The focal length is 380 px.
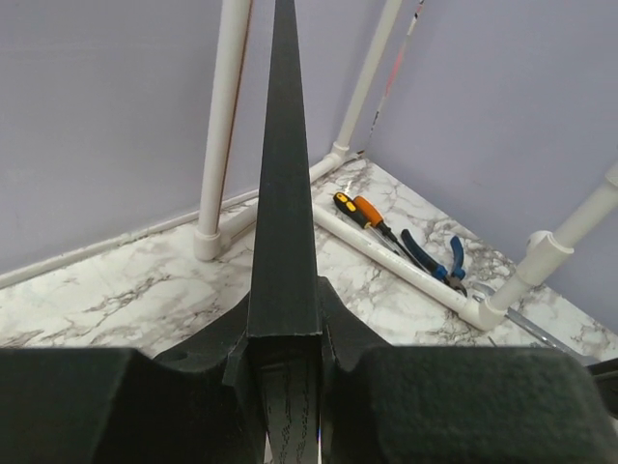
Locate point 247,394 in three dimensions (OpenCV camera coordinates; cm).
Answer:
(-1.3, 3.2, 7.7)

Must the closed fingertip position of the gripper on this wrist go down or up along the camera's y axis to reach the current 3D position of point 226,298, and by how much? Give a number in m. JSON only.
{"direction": "down", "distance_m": 0.058}

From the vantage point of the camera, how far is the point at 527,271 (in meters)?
0.467

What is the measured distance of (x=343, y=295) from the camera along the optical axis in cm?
53.1

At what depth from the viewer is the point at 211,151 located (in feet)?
1.296

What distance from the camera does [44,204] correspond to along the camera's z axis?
1.346 ft

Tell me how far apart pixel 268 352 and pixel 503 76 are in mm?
717

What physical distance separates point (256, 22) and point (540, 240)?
1.436 ft

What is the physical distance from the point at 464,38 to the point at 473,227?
1.143 ft

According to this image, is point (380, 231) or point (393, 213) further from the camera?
point (393, 213)

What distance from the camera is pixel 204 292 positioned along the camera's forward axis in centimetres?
47.2

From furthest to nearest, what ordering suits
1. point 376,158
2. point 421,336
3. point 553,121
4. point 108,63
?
1. point 376,158
2. point 553,121
3. point 421,336
4. point 108,63

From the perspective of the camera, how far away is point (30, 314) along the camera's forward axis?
15.49 inches

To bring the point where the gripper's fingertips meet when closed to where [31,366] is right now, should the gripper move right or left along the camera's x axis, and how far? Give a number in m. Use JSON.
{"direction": "left", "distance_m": 0.018}

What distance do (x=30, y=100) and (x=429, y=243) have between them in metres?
0.589

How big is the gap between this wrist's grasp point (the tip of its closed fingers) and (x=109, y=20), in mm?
346

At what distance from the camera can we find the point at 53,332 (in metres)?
0.386

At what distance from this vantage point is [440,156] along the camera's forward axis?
766mm

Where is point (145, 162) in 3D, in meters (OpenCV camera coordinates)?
(-0.209, -0.092, 0.472)

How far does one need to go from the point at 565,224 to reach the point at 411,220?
0.983 ft

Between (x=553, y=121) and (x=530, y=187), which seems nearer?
(x=553, y=121)

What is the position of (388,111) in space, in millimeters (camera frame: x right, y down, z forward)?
(164, -269, 812)

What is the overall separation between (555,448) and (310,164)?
73.5 centimetres

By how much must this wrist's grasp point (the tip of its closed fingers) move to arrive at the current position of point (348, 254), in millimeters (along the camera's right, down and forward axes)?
(63, 9, 447)

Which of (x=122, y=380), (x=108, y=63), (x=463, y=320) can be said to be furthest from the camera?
(x=463, y=320)

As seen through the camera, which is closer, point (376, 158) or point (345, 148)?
point (345, 148)

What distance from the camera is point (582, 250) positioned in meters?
0.648
